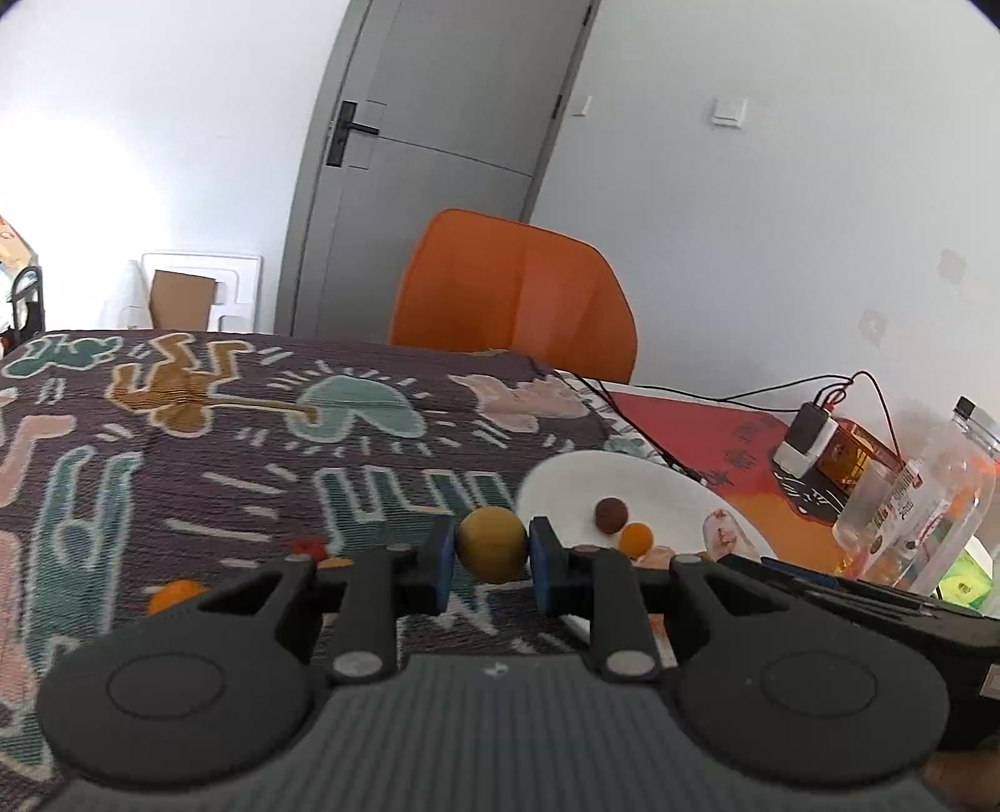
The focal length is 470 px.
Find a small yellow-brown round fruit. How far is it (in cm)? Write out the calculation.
Position in the image: (491, 542)
Endpoints: (491, 506), (491, 583)
Apparent size = 583 - 506 = 77 px
True size ~ 2.3 cm
Depth = focal length * true size / apparent size = 470 * 2.3 / 77 = 14.0 cm
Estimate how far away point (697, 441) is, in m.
0.56
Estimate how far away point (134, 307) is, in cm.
113.5
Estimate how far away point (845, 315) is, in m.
0.68
